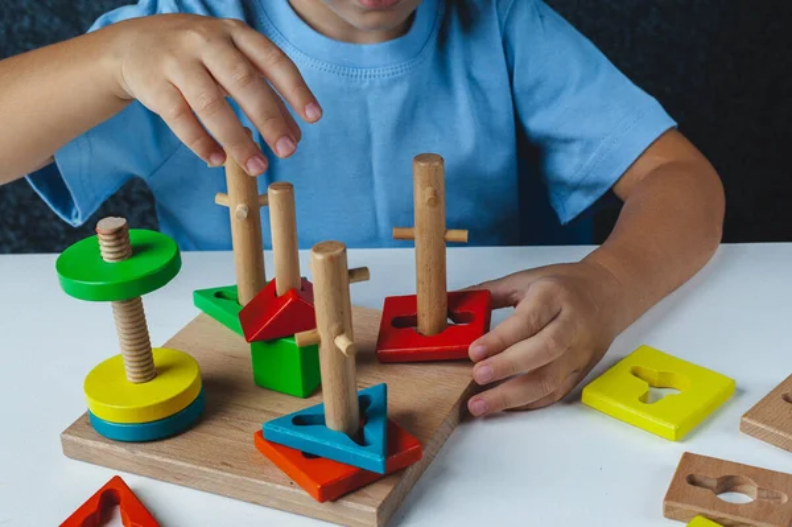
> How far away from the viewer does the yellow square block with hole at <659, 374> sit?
0.722 meters
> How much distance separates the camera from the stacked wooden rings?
0.689 meters
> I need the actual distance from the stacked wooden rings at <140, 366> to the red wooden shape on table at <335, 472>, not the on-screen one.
0.118 meters
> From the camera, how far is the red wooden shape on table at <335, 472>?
0.636 meters
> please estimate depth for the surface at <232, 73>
0.691 meters
